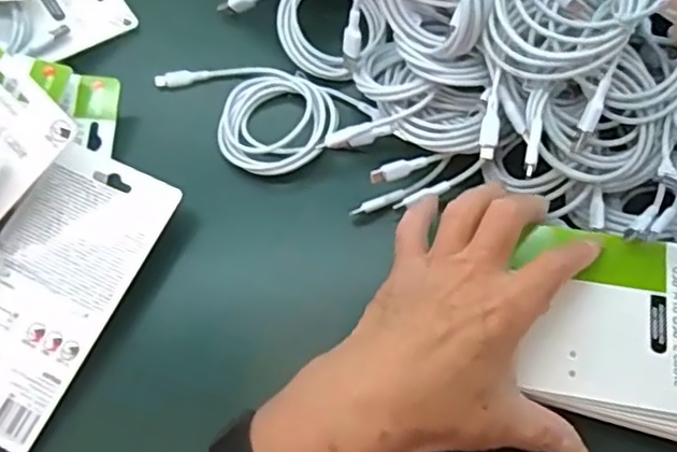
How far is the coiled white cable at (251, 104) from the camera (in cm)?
51.5
